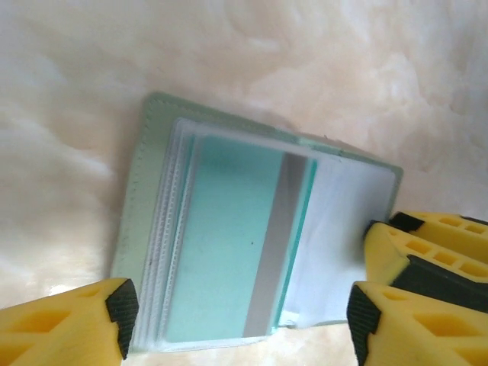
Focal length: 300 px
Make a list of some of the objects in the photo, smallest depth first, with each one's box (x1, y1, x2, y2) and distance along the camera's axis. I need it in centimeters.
teal plastic card: [161, 136, 310, 342]; 13.7 cm
green card holder: [111, 93, 402, 352]; 13.9 cm

